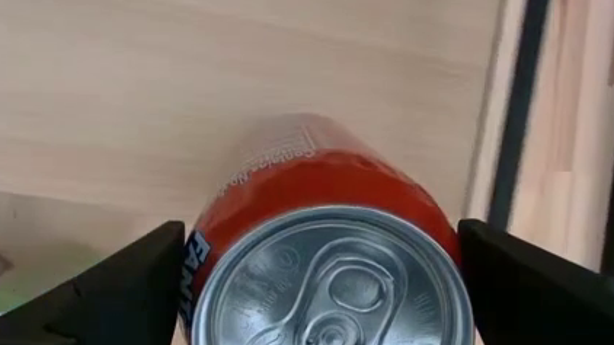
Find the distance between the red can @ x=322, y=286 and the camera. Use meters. Depth: 0.096 meters.
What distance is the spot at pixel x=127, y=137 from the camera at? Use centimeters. That's 20.7 centimeters.
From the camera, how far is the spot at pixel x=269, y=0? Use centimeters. Approximately 21.2 centimeters.
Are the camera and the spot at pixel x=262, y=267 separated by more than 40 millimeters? yes
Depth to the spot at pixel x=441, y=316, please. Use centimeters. Its depth is about 9.9 centimeters.
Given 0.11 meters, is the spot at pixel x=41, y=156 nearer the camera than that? no
